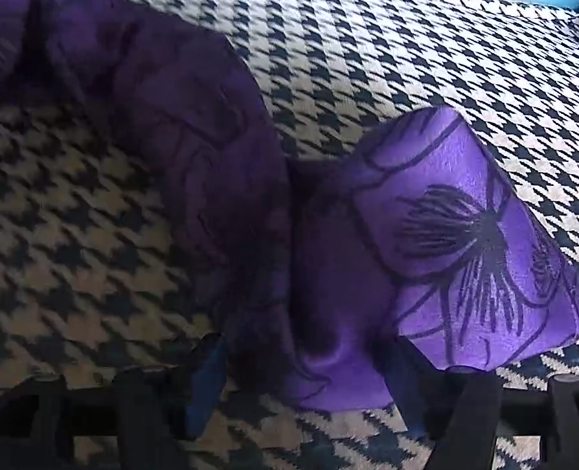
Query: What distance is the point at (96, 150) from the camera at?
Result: Roughly 235 millimeters from the viewpoint.
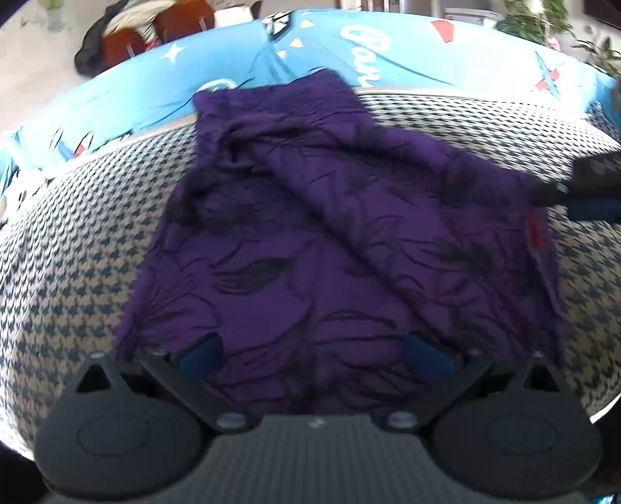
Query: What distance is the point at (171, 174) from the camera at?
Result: Roughly 324 millimeters from the viewpoint.
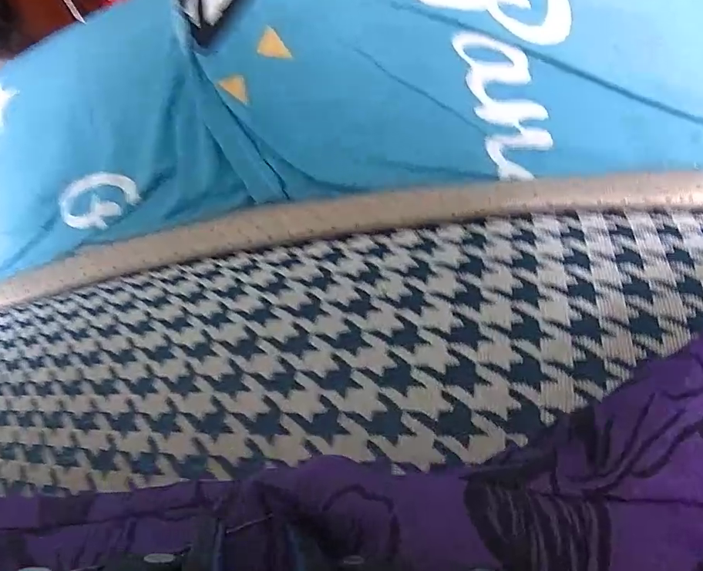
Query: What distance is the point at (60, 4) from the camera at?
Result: Roughly 1365 millimeters from the viewpoint.
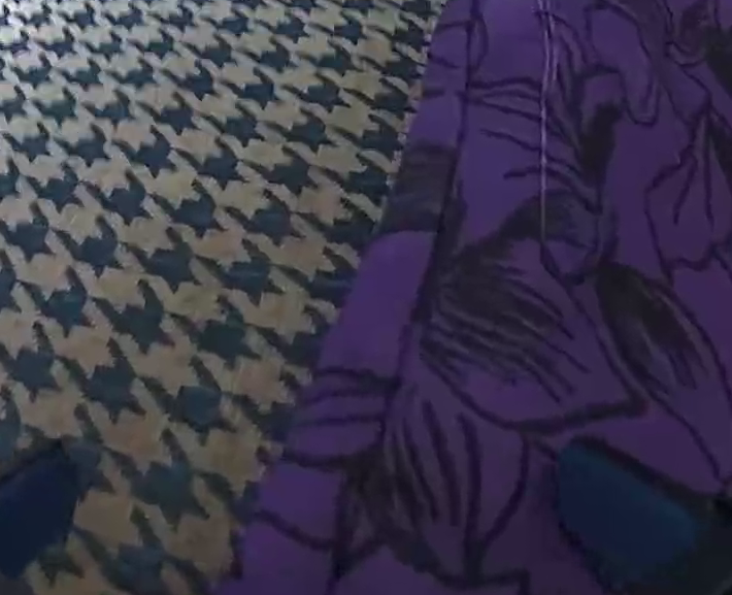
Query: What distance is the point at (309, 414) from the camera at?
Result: Roughly 169 millimeters from the viewpoint.
